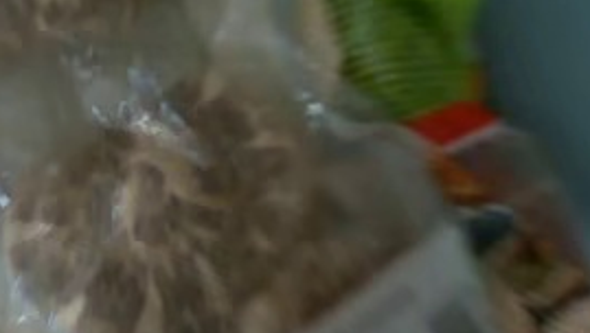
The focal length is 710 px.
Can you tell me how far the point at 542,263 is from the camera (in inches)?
5.73

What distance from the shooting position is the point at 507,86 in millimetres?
177

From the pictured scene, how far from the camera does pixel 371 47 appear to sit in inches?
5.90

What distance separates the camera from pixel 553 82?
0.174 meters

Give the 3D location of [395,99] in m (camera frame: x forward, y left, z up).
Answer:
(0.148, -0.021, 0.014)

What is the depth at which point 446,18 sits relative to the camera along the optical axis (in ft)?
0.489

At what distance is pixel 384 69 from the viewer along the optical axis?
5.87 inches

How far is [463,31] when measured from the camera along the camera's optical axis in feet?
0.498

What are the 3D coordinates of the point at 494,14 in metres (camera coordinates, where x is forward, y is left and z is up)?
(0.174, -0.049, 0.038)

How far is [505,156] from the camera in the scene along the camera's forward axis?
0.492ft

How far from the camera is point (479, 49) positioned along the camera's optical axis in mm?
176
